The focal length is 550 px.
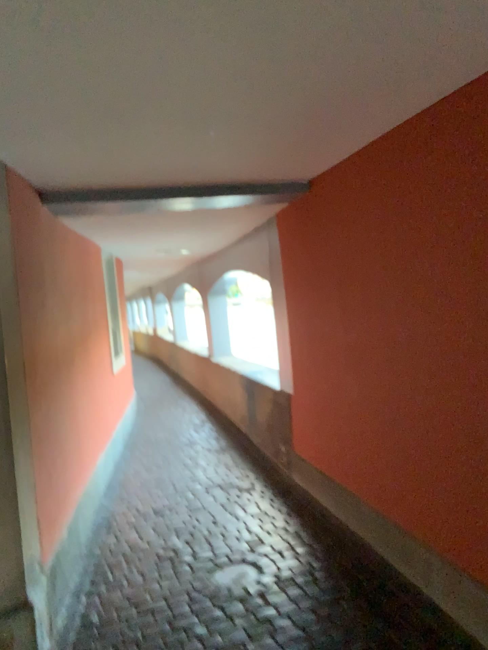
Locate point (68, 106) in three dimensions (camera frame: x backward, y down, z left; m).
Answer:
(-1.74, -0.67, 0.55)

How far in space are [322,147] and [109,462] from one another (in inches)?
120

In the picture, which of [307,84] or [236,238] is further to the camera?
[236,238]

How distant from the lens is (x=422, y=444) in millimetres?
2414

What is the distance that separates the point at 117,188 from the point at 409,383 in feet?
5.73

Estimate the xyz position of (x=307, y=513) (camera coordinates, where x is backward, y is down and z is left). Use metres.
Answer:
(-3.45, 1.23, -0.41)

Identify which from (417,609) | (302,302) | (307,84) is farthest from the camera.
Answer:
(302,302)

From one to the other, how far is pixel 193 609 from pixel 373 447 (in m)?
1.18

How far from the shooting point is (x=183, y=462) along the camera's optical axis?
4816 millimetres

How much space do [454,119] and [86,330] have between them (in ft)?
10.1

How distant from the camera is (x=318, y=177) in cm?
315

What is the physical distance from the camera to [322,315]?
3344mm

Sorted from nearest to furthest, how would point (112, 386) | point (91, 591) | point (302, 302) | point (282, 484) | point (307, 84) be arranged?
point (307, 84) < point (91, 591) < point (302, 302) < point (282, 484) < point (112, 386)

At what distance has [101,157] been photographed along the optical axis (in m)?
2.31

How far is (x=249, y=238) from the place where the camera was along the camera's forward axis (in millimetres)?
4609

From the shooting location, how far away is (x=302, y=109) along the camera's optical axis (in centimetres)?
198

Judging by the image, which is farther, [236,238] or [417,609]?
[236,238]

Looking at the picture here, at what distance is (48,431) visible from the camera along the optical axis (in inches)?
109

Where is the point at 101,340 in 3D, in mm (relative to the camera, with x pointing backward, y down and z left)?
(-4895, 200, 1263)

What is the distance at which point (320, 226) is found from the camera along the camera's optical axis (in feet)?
10.6

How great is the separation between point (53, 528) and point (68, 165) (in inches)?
65.5

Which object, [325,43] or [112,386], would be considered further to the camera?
[112,386]

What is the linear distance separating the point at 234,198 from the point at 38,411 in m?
1.56
